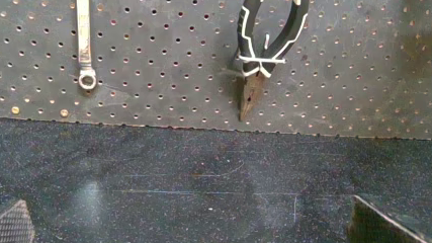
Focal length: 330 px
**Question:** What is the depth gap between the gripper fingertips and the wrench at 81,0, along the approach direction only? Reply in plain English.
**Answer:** 24.7 centimeters forward.

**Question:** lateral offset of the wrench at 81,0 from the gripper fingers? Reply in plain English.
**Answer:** Probably 11.3 centimeters left.

